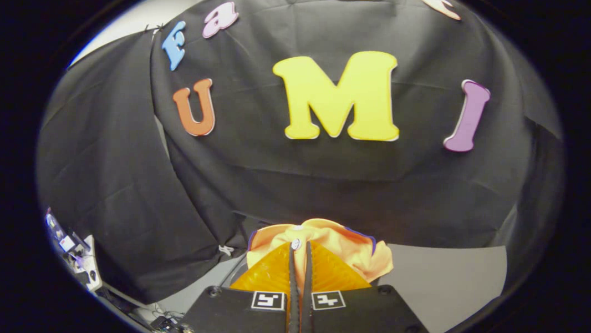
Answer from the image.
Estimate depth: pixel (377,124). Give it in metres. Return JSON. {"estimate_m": 0.478}
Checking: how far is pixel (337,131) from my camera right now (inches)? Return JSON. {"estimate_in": 21.2}
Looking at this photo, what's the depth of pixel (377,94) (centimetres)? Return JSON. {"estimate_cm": 43.2}
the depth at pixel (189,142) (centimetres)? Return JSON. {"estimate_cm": 86.9}
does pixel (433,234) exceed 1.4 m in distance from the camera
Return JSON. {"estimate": false}
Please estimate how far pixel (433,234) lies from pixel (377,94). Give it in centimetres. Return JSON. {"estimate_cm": 72.8}
